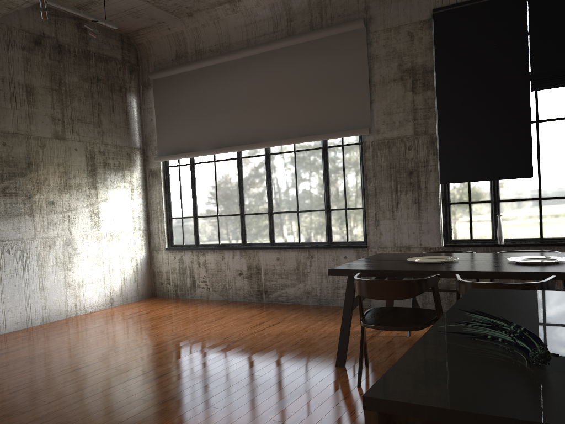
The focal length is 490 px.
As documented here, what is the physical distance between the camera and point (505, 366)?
3.43 feet

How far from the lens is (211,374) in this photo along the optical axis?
4969 millimetres

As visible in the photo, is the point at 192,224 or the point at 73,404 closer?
the point at 73,404

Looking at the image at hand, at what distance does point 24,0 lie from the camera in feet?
21.8

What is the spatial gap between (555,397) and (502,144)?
6.54 metres

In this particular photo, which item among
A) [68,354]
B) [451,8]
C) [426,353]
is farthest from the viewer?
[451,8]

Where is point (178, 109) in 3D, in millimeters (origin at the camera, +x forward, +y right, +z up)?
(9460, -2012, 2285)

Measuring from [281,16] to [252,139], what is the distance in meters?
2.12

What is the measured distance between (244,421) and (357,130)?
5.04 meters

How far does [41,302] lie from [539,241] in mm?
7571

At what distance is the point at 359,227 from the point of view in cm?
791

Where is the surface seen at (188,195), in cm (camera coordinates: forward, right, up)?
(963, -184, 63)

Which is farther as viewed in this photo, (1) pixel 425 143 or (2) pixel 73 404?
(1) pixel 425 143

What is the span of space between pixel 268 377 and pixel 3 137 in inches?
224

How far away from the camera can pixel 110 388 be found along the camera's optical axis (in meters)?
4.72

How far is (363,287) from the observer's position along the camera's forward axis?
426 centimetres

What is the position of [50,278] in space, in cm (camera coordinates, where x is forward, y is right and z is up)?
(808, -383, -84)

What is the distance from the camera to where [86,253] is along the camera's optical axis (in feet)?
28.6

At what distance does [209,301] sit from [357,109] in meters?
4.38

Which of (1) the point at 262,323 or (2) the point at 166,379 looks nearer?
(2) the point at 166,379

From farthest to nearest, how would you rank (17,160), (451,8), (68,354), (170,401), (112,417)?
1. (17,160)
2. (451,8)
3. (68,354)
4. (170,401)
5. (112,417)

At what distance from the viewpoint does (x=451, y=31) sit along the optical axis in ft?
22.9

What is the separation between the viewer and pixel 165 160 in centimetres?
959
